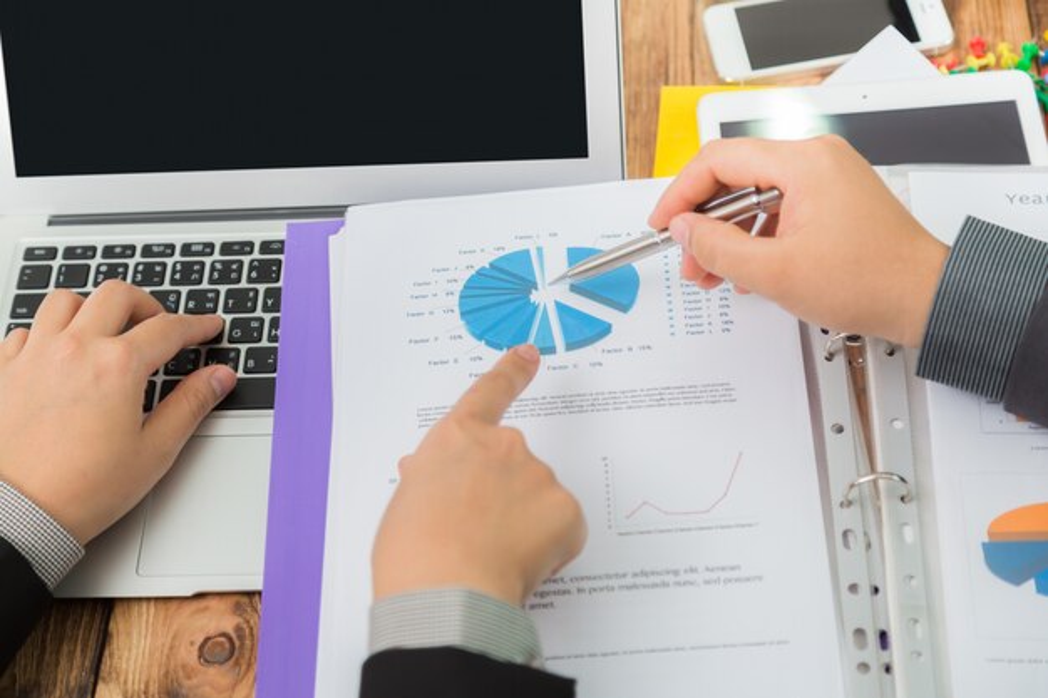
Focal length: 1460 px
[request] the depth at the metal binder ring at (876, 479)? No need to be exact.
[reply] 63 centimetres.
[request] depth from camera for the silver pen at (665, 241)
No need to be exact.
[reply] 67 centimetres.
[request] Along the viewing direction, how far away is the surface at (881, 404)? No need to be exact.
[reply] 65 centimetres.
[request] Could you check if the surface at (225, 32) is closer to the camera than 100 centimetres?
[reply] Yep.
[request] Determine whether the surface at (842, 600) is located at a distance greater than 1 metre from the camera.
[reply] Nope.
